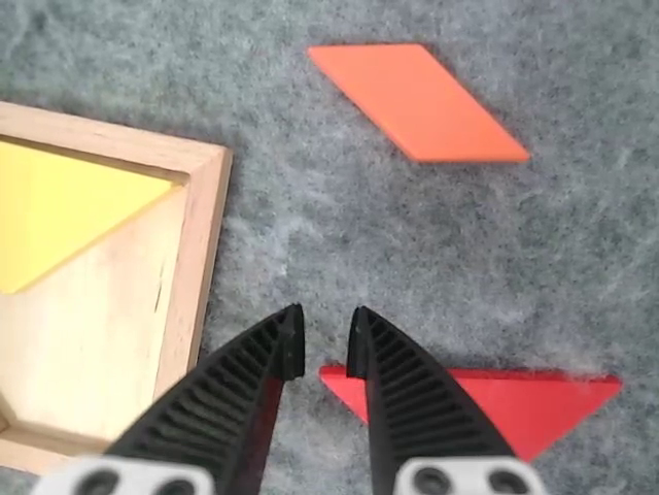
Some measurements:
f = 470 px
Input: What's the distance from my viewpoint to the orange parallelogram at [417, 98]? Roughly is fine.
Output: 14 cm
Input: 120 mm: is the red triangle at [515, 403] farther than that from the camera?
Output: Yes
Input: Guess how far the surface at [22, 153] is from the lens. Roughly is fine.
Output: 15 cm
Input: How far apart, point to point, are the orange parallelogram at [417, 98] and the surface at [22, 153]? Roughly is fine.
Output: 13 cm
